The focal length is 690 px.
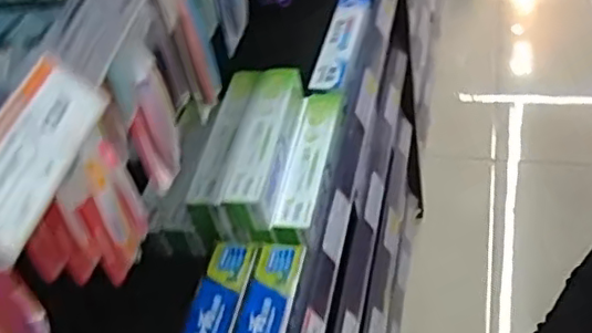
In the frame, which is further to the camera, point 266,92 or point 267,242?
point 266,92

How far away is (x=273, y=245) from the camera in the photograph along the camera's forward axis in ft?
2.633

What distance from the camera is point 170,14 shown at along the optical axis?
59.3 centimetres

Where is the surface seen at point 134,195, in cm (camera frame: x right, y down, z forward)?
(-12.5, 2.1, 55.5)

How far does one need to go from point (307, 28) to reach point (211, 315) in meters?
0.795

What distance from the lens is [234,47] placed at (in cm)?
77.2

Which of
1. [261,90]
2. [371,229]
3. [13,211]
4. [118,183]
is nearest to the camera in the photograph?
[13,211]

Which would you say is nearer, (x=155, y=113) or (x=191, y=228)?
(x=155, y=113)

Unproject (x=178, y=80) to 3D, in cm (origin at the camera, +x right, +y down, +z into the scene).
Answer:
(-10.9, -8.2, 65.8)

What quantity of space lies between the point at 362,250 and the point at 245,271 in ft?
1.247

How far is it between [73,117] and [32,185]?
42 mm

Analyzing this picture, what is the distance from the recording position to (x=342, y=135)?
3.077 ft

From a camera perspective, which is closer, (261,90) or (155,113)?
(155,113)

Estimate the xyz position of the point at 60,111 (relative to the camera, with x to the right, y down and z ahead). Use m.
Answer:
(-0.112, -0.027, 0.341)

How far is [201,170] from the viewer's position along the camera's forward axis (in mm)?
822

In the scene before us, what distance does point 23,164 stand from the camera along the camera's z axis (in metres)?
0.319

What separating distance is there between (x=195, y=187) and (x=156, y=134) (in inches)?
8.60

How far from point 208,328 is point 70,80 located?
44.9 cm

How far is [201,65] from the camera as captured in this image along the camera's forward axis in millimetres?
664

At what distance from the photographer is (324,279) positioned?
0.842 meters

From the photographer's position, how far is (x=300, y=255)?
2.581 ft

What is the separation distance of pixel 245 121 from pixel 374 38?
0.355 meters

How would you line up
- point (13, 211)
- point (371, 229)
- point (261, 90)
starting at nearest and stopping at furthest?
point (13, 211), point (261, 90), point (371, 229)
